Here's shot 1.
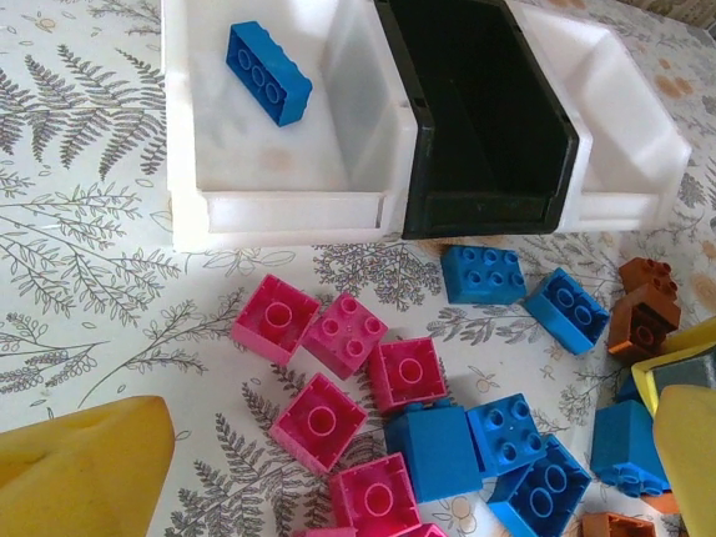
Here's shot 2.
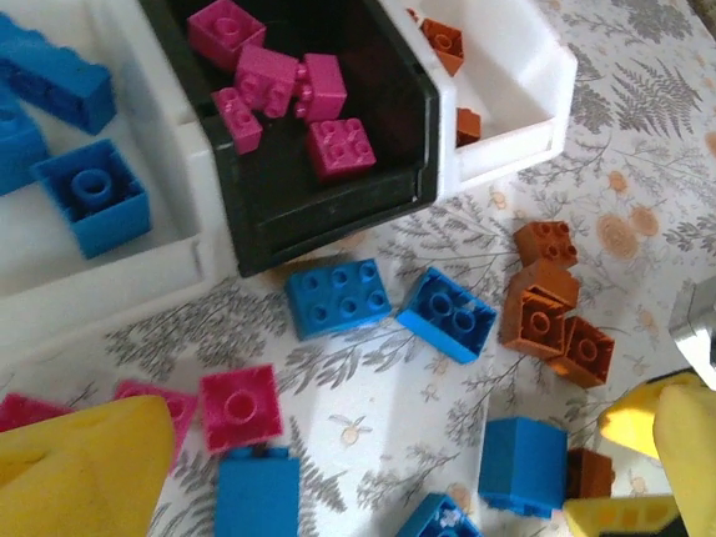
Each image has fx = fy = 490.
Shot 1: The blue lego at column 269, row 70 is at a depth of 30.3 centimeters.
